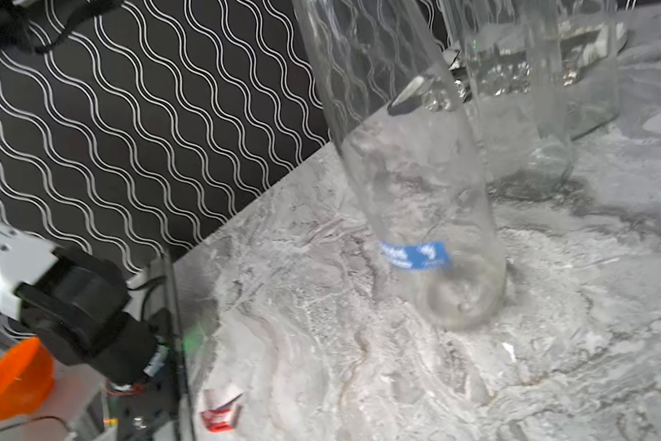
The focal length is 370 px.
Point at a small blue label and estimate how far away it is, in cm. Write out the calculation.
Location: (418, 257)
Edges: (385, 256), (448, 255)
Size in the image = √((448 − 385)² + (256 − 255)²) = 63 px
Actual size ≈ 3.7 cm
Depth = focal length × actual size ÷ size in the image = 370 × 3.7 ÷ 63 = 21.7 cm
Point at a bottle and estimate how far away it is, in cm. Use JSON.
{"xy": [399, 128], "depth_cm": 18.8}
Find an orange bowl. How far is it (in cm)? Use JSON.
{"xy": [11, 391], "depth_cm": 48.5}
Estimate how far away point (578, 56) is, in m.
0.33
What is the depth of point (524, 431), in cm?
21.7
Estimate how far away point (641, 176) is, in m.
0.30
